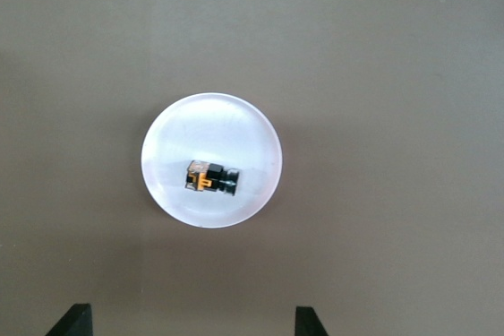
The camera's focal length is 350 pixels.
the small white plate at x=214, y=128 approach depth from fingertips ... 311 millimeters
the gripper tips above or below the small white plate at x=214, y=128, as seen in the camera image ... below
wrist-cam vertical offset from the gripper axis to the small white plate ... up: 105 millimeters
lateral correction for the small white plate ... right: 7 millimeters
